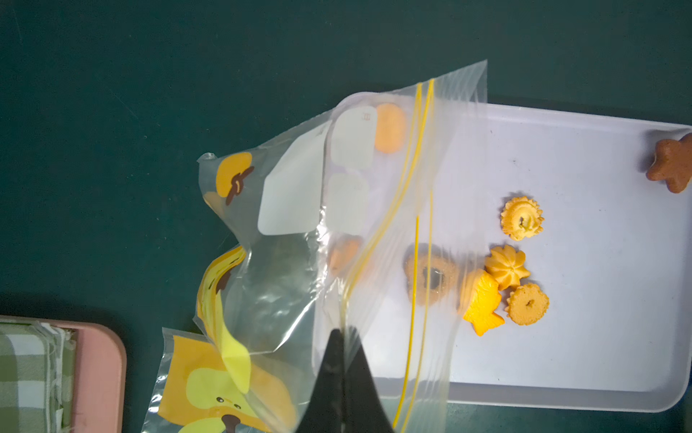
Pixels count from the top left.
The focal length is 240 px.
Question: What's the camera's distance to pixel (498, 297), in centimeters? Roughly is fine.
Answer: 23 cm

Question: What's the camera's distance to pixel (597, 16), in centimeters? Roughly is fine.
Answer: 24 cm

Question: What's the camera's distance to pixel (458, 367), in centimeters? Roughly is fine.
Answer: 24 cm

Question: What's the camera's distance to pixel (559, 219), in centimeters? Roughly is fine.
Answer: 24 cm

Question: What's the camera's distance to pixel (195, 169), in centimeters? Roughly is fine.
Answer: 23 cm

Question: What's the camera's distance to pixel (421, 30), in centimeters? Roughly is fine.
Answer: 23 cm

